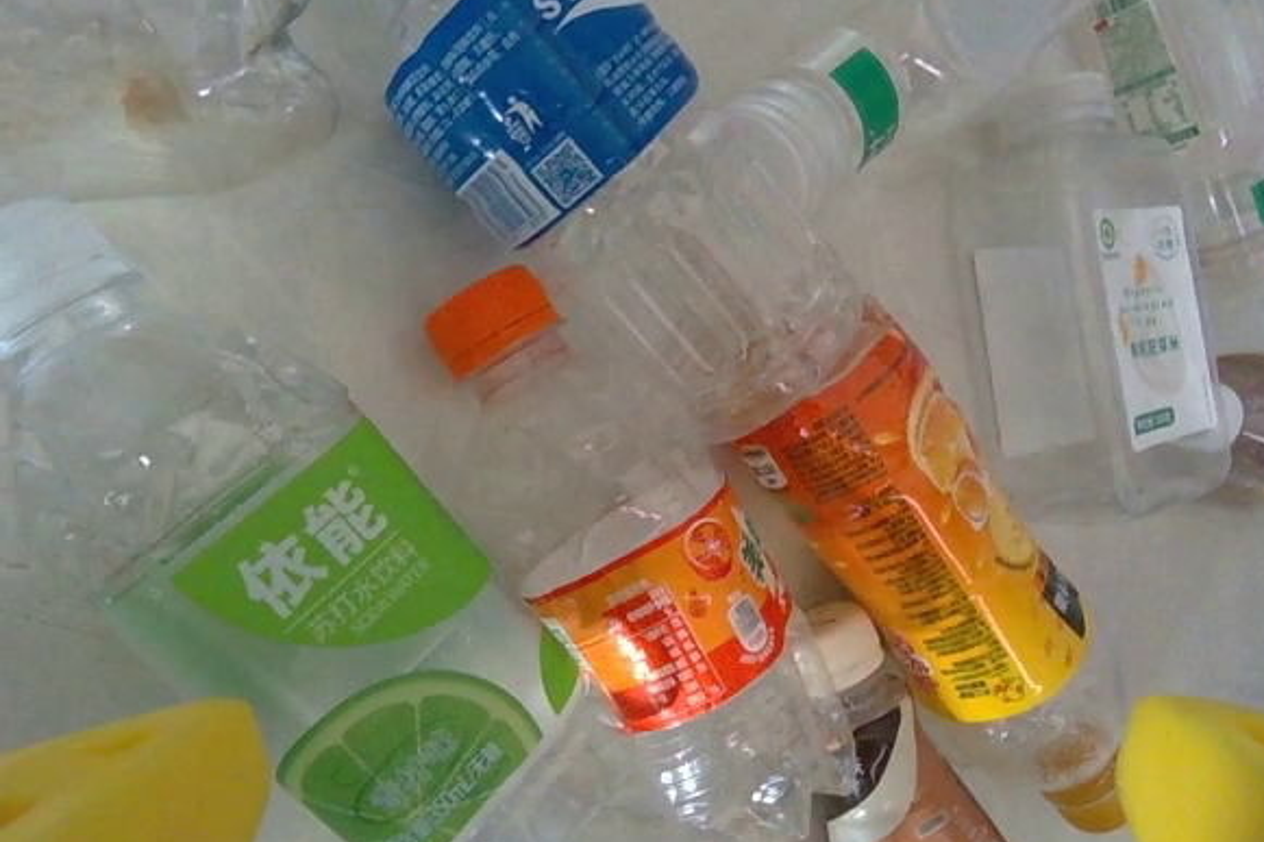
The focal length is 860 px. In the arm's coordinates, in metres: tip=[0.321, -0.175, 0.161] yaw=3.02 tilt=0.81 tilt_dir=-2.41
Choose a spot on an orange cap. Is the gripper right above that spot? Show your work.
Orange cap: pixel (501, 310)
Where the gripper would land: (437, 652)
Offset right in the picture: about 0.020 m
Offset up in the picture: about 0.074 m
Picture right, in the arm's axes = (cos(yaw), sin(yaw)) = (cos(3.02), sin(3.02)) = (-0.993, 0.121)
Picture up, in the arm's axes = (-sin(yaw), cos(yaw)) = (-0.121, -0.993)
Move = offset right * picture right + offset up * picture up = 0.020 * (-0.993, 0.121) + 0.074 * (-0.121, -0.993) = (-0.029, -0.071) m
Target = tip + move = (0.321, -0.175) + (-0.029, -0.071) = (0.292, -0.246) m
Distance to move = sqrt((-0.029)^2 + (-0.071)^2) = 0.077 m
Lined up (within 0.02 m)? 0.077 >= 0.02, so no
